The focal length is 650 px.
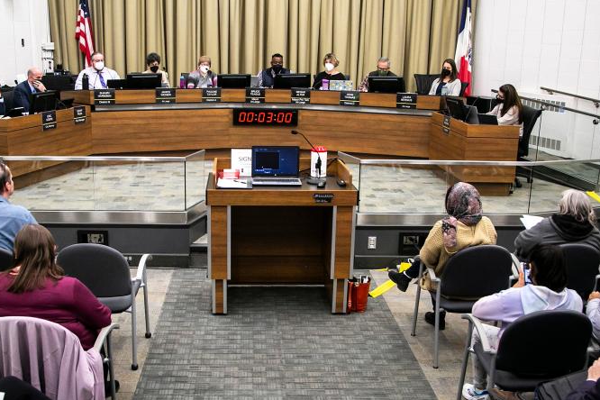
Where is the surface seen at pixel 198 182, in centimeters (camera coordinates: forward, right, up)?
(562, -88, 15)

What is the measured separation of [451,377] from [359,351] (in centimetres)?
61

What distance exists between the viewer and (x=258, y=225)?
5.22 metres

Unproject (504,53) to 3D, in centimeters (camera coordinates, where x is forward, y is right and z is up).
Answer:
(1088, 340, 243)

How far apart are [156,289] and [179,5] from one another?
7502 mm

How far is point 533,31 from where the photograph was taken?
10003mm

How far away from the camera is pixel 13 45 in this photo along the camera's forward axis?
33.7ft

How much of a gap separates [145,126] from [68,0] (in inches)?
166

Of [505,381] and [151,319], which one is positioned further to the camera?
[151,319]

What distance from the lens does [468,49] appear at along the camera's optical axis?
11.5 metres

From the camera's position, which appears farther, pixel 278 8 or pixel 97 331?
pixel 278 8

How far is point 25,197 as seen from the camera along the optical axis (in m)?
5.61

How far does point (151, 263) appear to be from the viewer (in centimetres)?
575

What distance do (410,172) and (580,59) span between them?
184 inches

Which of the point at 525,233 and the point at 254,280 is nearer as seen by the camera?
the point at 525,233

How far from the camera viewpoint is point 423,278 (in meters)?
4.29

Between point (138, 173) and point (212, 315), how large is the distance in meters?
1.49

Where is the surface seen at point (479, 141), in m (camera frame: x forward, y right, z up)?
(7.35, 2.01, 0.65)

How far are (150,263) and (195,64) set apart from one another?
6910 millimetres

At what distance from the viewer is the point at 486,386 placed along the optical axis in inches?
144

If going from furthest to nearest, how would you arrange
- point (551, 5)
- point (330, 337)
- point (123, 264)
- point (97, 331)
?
point (551, 5)
point (330, 337)
point (123, 264)
point (97, 331)

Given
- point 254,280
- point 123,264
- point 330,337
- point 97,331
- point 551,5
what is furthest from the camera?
point 551,5

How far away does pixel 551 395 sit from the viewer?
2.73 m
